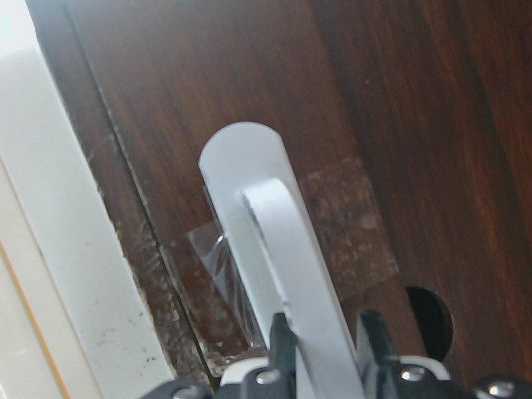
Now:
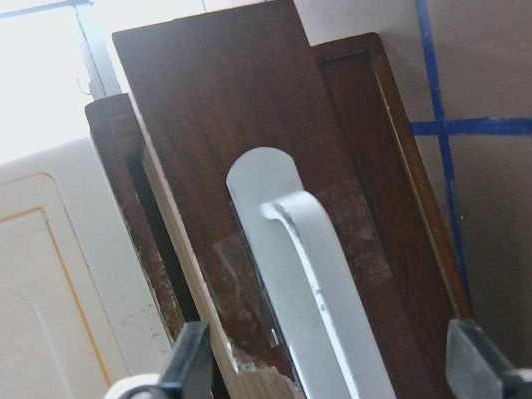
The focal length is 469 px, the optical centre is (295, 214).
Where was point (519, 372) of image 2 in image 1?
on the gripper
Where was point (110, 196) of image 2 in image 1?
[72, 138]
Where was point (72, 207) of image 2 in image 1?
[11, 156]
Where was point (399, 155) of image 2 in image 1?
out of view
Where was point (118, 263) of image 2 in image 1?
[88, 247]
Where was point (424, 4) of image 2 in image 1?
out of view
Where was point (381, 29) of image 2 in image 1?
out of view
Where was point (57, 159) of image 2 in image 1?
out of view
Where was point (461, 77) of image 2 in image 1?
out of view
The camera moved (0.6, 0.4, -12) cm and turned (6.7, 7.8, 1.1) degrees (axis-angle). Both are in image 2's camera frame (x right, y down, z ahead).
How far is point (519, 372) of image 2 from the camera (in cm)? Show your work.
In image 1: it moves with the camera, so can't triangulate
Depth by eye ≈ 11.3 cm
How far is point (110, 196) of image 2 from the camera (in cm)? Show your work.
In image 1: (72, 138)
Lens distortion: small
Without the rotation = (72, 138) rotated by (-6.7, -7.8, -1.1) degrees = (-10, 195)
Disparity in x = -10 - 110 = -120 px
Pixels from centre = -10 - 295 = -305 px
Depth = (focal length · move right - pixels from centre · move ahead) / disparity = (469 · 0.6 - (-305) · (-12)) / (-120) = (281.4 - 3660) / (-120) = -3378.6 / (-120) = 28.2 cm
